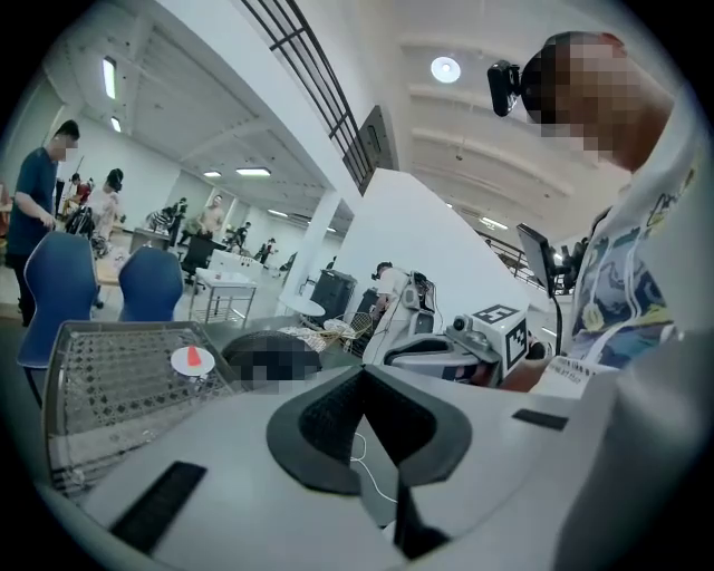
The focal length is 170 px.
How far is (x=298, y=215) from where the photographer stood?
5.883 m

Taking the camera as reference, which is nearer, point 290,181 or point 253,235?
point 290,181

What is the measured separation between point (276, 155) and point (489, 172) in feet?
20.079

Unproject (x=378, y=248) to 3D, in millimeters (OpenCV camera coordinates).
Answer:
(386, -703, 3368)

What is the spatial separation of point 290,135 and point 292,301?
6.288 ft

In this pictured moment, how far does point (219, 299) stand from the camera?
1727 mm

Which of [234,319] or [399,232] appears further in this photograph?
[399,232]

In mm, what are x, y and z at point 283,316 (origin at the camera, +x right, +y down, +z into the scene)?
(-1340, 595, 2802)

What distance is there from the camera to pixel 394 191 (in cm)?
338.9

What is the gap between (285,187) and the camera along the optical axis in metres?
3.927

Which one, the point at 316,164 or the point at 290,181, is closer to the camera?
the point at 316,164

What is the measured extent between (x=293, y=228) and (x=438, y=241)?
5334 millimetres

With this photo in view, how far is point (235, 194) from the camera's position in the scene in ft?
16.641

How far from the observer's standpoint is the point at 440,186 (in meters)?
5.742

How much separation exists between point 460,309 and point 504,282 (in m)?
1.069

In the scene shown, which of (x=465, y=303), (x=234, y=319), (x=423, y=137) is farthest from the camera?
(x=423, y=137)

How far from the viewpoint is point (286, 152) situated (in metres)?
2.276

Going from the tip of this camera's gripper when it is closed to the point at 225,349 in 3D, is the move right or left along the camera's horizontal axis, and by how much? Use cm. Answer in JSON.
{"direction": "left", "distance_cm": 72.5}

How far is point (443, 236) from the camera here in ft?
10.061

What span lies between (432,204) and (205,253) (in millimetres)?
4744

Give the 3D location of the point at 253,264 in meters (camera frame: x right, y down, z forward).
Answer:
(-3.225, -0.542, 4.630)

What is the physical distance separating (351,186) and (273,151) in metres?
1.574

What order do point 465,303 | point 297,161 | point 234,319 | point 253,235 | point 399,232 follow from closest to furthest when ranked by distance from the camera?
point 234,319 → point 297,161 → point 465,303 → point 399,232 → point 253,235

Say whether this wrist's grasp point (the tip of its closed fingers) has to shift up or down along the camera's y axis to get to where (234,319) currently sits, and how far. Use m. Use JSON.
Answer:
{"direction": "down", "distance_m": 0.454}

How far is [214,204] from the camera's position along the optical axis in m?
2.777

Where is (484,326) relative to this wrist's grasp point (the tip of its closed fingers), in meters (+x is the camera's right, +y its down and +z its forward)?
(0.157, 0.004, 0.079)

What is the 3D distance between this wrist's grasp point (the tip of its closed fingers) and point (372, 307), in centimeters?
248.0
